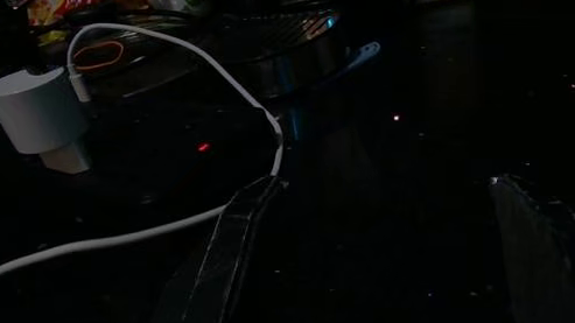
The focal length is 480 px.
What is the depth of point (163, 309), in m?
0.07
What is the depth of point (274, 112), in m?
0.34
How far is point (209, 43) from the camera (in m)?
0.40
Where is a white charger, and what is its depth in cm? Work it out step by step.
Pixel: (35, 118)
Endpoints: (18, 71), (64, 173)
Apparent span = sqrt((64 - 18)^2 + (173 - 71)^2) = 112 px
Physical span ≈ 5.5 cm
Depth = focal length * physical span / apparent span = 480 * 5.5 / 112 = 23.6 cm
